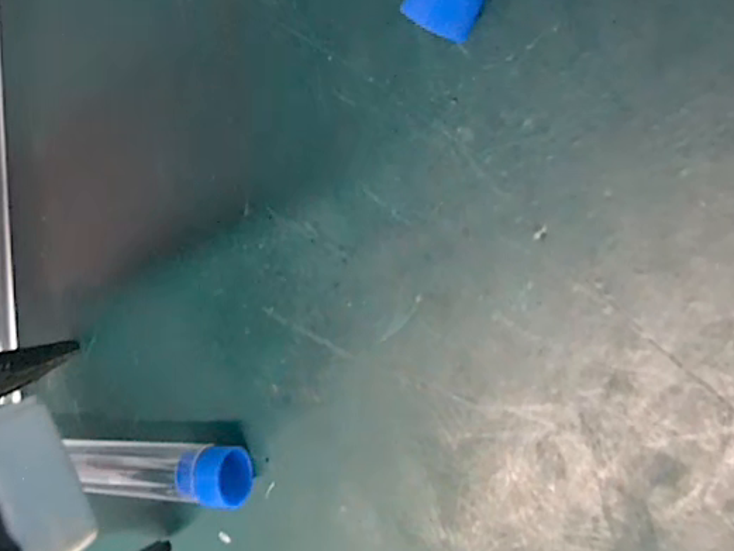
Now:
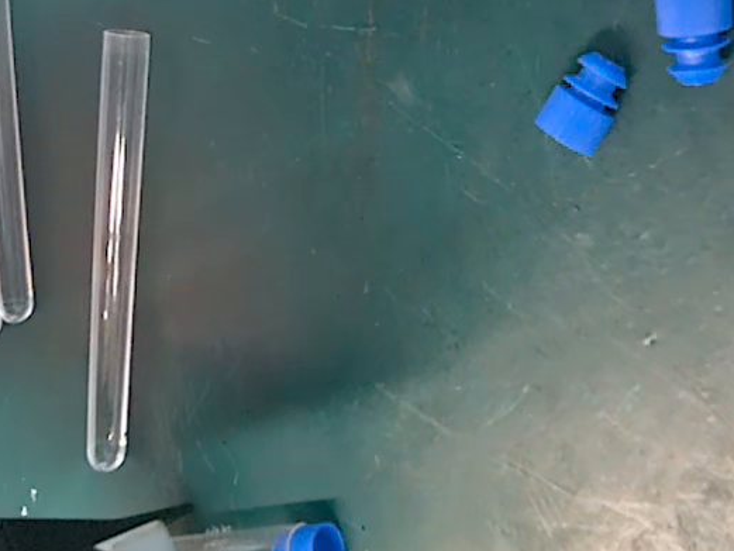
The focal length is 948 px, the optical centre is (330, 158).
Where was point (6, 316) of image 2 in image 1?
out of view
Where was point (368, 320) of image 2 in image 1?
[252, 244]
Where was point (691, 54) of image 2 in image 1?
out of view
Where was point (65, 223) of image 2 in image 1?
out of view
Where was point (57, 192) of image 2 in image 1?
out of view
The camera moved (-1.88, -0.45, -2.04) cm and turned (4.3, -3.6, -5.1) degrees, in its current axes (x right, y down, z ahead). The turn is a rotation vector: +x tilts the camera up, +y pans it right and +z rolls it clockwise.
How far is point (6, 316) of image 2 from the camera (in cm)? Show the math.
In image 1: out of view, so can't triangulate
Depth ~ 38.5 cm
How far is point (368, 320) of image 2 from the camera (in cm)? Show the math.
In image 1: (252, 244)
Lens distortion: small, but non-square pixels can throw off triangulation
Depth ~ 27.5 cm
